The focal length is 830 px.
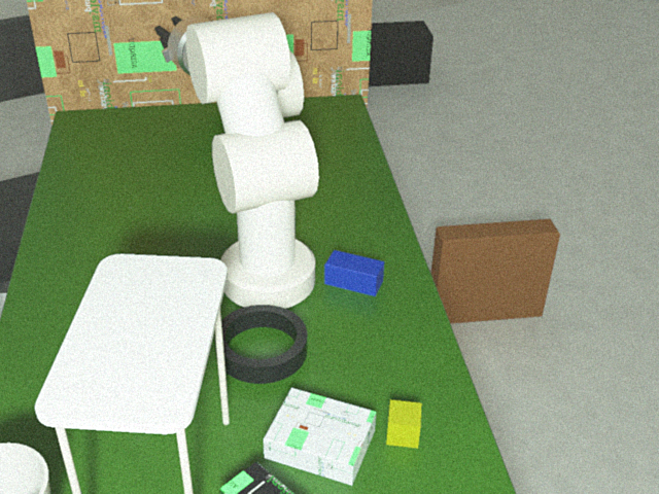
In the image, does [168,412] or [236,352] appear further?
[236,352]

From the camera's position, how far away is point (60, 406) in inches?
22.69

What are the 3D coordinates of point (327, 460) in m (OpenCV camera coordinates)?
(-0.001, 0.192, 0.747)

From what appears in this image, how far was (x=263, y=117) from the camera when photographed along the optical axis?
867 millimetres

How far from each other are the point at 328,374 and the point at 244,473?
0.180 metres

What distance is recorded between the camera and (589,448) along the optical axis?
195.5cm

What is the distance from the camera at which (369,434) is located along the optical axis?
0.783 metres

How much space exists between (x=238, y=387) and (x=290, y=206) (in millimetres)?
204

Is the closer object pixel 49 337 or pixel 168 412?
pixel 168 412

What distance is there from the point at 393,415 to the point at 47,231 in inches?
21.30

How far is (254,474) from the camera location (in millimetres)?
717

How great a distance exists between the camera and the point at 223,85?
0.868 metres

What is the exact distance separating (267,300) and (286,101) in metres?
0.260

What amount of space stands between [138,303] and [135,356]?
6.2 cm

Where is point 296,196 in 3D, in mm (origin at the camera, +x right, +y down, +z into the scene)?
(-36, -54, 889)

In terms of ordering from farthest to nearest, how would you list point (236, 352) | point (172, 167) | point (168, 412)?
point (172, 167) → point (236, 352) → point (168, 412)

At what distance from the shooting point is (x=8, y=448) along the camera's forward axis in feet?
2.128

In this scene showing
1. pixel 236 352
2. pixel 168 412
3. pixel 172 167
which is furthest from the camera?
pixel 172 167

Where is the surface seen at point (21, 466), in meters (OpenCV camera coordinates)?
(-0.247, 0.176, 0.657)

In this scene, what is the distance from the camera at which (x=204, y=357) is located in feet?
2.029

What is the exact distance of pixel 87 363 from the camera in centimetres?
61.0

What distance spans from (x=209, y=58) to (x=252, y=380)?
0.333 m
